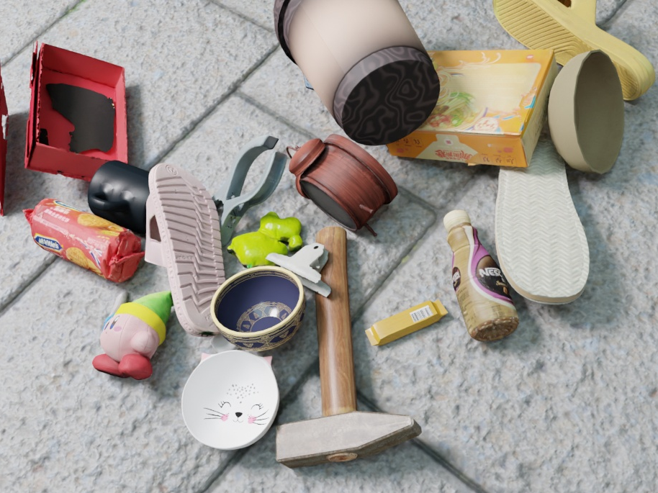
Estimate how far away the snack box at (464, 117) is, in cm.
87.9
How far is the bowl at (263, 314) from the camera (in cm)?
79.6
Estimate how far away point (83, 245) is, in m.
0.865
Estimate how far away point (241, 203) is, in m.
0.856
